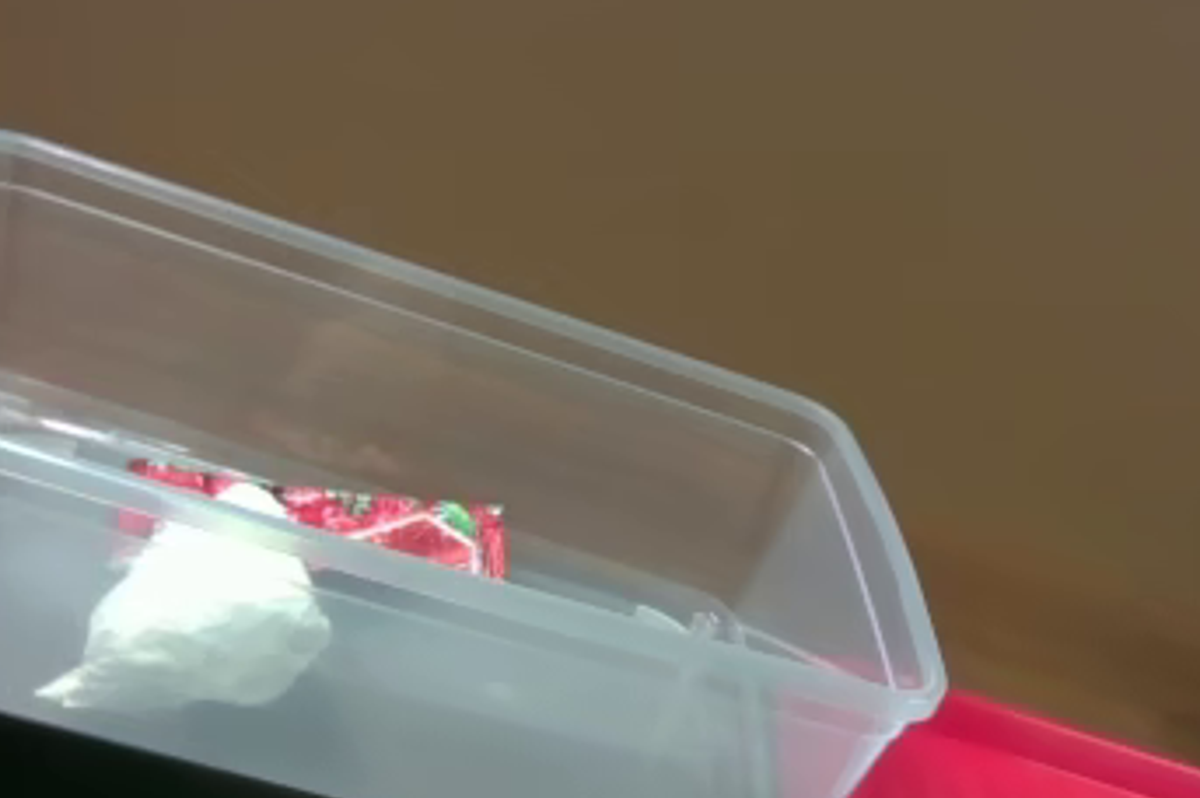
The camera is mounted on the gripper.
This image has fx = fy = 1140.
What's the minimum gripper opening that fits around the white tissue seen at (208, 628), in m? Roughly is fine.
0.05

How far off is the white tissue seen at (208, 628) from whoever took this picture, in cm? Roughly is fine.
26

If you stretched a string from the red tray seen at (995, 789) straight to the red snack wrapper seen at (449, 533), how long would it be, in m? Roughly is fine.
0.23

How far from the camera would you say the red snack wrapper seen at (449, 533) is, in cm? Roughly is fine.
42

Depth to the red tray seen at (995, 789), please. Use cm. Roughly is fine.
44

